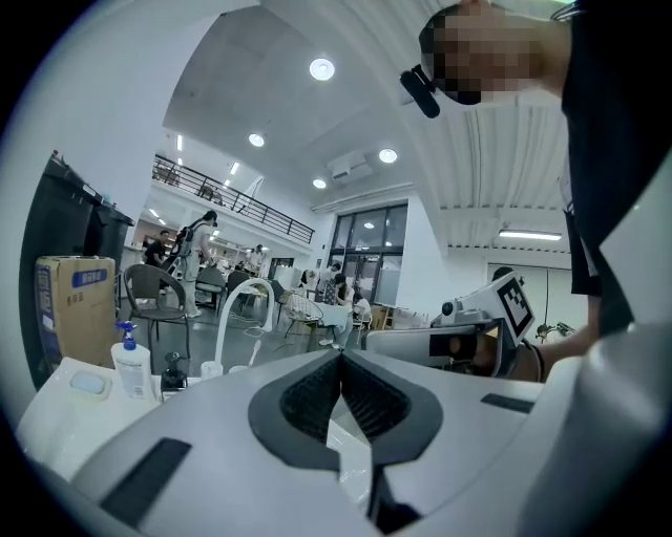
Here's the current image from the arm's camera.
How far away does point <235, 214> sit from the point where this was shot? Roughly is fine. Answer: 5.1 m
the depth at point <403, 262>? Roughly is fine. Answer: 4.6 m
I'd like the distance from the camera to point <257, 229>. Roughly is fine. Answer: 5.7 m
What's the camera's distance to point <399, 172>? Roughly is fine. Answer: 4.9 m
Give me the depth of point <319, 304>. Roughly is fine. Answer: 1.9 m
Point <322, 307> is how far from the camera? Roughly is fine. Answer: 1.9 m
